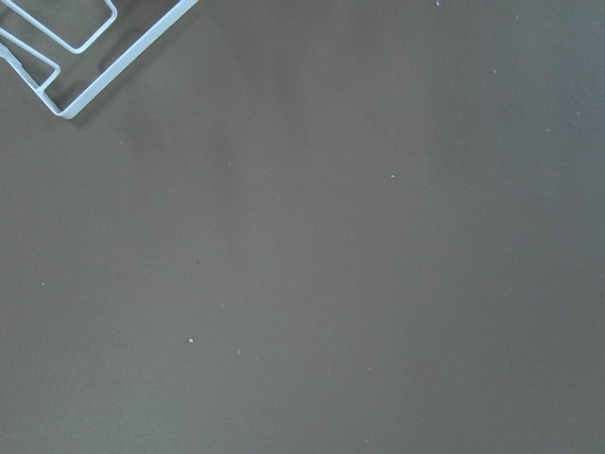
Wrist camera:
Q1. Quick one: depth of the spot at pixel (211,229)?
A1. Around 340 mm.

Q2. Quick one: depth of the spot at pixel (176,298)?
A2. Around 344 mm.

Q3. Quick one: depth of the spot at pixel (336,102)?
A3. Around 333 mm.

